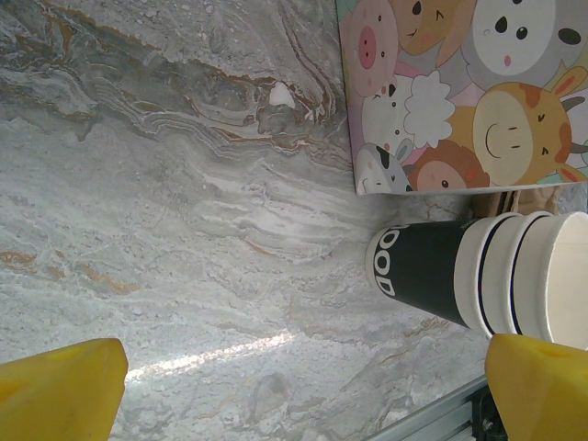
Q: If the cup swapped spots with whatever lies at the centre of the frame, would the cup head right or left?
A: left
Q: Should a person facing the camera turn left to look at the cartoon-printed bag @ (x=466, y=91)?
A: yes
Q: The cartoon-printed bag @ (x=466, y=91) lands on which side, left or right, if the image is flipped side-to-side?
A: left
